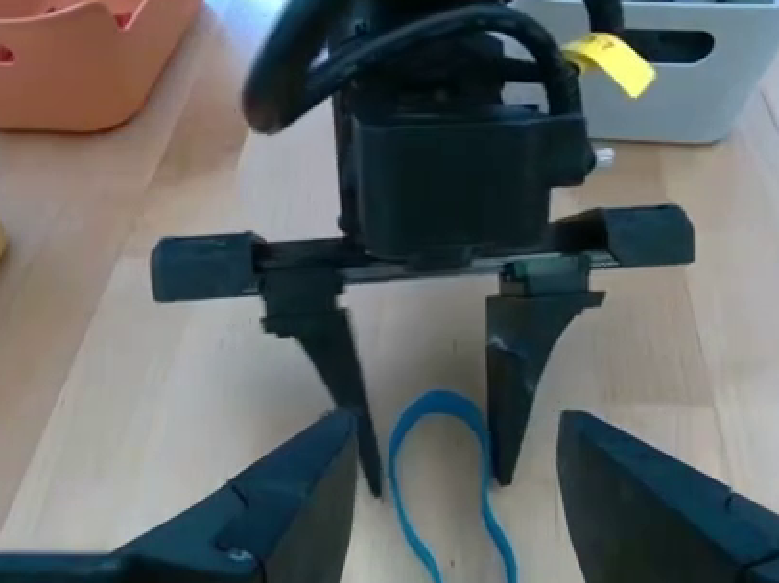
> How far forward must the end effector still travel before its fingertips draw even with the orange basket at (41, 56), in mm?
261mm from the fingertips.
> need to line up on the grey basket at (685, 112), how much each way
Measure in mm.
140mm right and 56mm up should do it.
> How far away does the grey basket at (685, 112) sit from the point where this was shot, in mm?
320mm.
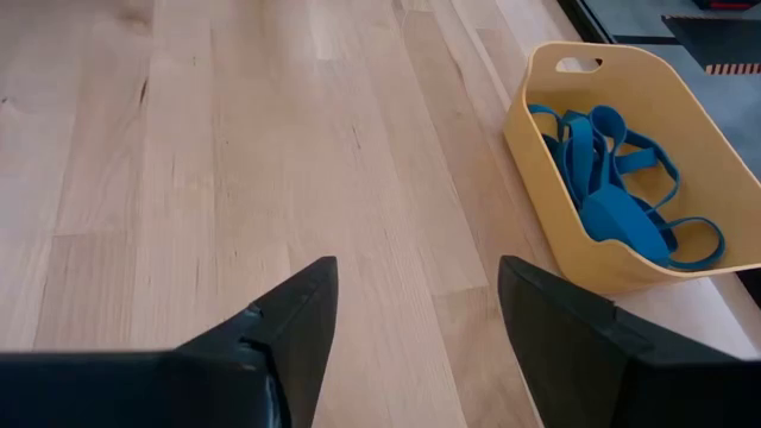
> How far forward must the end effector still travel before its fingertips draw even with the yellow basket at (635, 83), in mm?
270mm from the fingertips.
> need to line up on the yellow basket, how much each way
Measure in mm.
221mm right and 42mm up should do it.
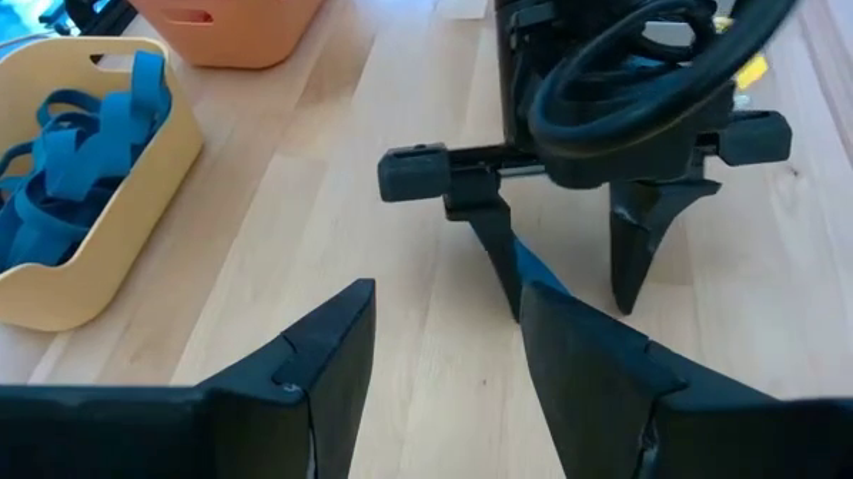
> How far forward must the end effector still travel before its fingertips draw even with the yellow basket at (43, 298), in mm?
126mm from the fingertips.
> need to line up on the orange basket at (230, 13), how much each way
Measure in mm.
144mm left and 90mm up should do it.
